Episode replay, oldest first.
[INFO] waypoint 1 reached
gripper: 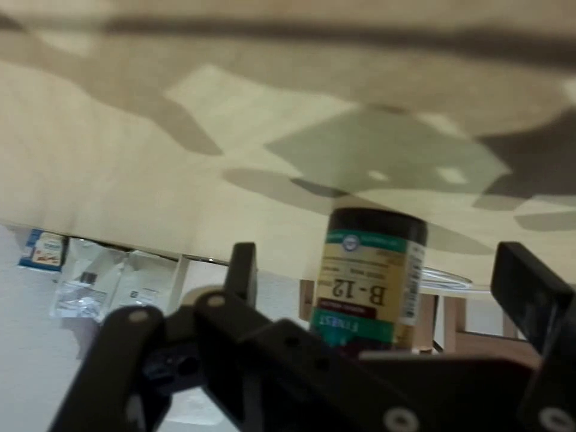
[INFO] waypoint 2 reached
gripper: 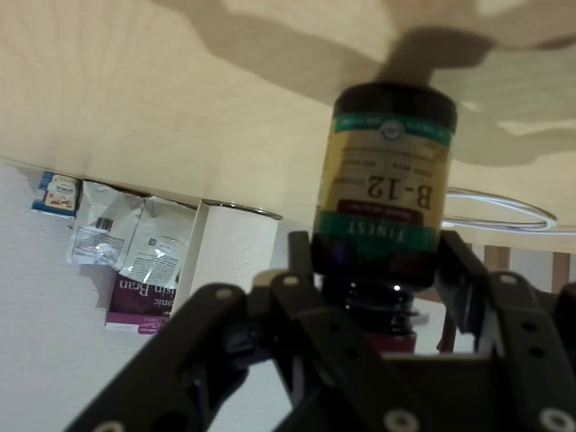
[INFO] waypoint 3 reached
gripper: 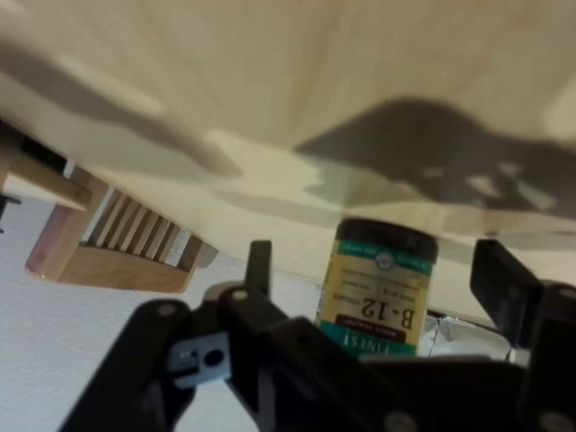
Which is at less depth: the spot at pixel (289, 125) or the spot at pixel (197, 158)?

the spot at pixel (289, 125)

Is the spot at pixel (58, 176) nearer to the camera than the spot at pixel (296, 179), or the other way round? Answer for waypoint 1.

the spot at pixel (296, 179)

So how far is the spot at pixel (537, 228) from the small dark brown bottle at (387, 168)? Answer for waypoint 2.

29.8 cm

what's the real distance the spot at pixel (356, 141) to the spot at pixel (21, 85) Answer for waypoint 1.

9.7 cm

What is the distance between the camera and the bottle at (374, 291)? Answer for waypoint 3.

18.7 cm

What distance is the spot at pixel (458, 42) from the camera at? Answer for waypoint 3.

6.7 cm

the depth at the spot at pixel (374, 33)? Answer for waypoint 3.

7.1 cm

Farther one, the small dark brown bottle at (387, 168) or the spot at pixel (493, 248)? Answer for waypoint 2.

the spot at pixel (493, 248)

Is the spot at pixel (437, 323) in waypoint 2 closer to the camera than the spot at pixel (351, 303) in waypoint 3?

no

